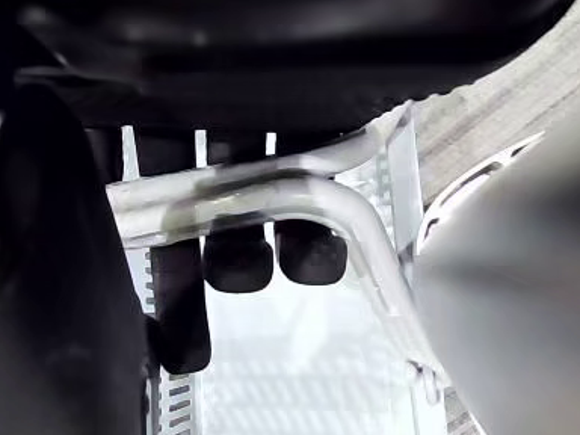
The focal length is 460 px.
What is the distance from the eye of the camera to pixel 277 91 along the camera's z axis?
0.206ft

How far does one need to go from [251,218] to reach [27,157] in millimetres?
45

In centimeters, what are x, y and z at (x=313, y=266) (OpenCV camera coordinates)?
(0.5, 1.1, 10.6)

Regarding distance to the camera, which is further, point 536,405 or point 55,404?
point 536,405

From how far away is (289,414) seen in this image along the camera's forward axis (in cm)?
38.2

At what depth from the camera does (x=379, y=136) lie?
0.089 meters

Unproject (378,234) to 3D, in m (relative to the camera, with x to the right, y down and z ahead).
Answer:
(0.017, 0.003, 0.092)

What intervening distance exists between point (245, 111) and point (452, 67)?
0.030 meters

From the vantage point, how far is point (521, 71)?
62.8cm

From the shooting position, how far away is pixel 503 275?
15.1 cm

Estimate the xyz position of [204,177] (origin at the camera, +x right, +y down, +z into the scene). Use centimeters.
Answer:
(-1.7, -0.8, 8.7)

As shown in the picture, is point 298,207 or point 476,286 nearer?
point 298,207

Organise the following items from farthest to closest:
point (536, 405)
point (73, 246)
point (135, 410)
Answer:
point (536, 405) > point (135, 410) > point (73, 246)

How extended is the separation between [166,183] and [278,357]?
0.334 meters

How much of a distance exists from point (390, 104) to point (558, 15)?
0.081 feet

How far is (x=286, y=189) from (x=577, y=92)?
0.662m

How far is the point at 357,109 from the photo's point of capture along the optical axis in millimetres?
73

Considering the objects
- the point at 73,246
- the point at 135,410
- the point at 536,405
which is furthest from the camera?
the point at 536,405

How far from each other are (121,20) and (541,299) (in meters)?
0.073

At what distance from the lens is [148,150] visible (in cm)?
9.6

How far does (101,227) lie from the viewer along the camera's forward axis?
6.0cm

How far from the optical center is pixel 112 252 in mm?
63

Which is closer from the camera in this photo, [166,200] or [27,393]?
[27,393]
